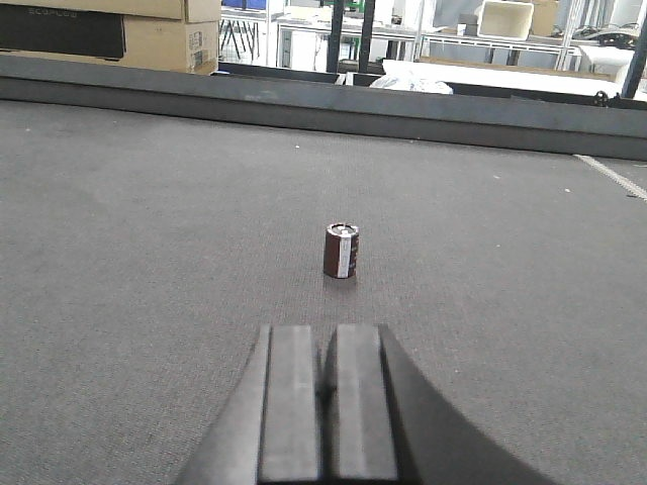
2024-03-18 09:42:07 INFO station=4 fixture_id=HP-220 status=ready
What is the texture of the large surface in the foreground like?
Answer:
Fine, speckled grain
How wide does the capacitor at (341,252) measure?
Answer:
Approx. 30 mm
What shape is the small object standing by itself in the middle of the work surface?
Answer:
It is a short, upright cylinder.
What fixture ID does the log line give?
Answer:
HP-220
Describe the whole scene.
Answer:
A wide grey surface fills most of the view, with one small dark part standing near its middle and the gripper's fingers reaching in from the bottom. Behind the far edge are cardboard boxes, metal frames and pale shelves or tables.
